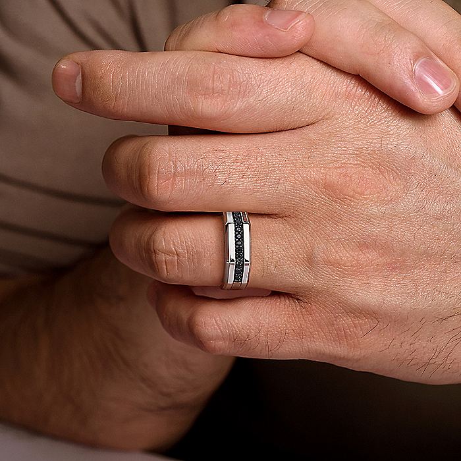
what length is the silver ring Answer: About 22 mm.
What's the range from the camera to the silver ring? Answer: About 280 mm.
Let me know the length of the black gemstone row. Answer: About 20 mm.
